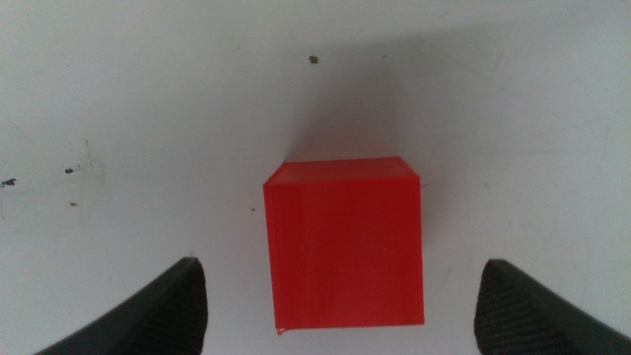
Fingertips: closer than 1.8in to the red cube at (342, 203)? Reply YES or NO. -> YES
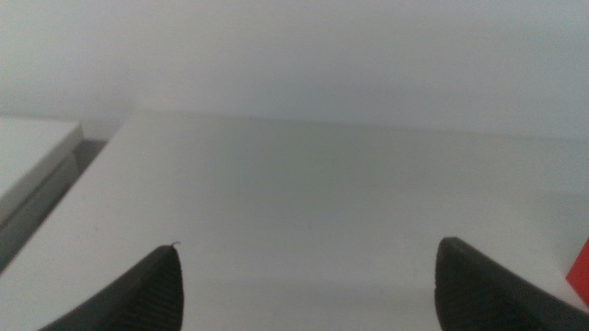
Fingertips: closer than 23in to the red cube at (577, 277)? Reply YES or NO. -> YES
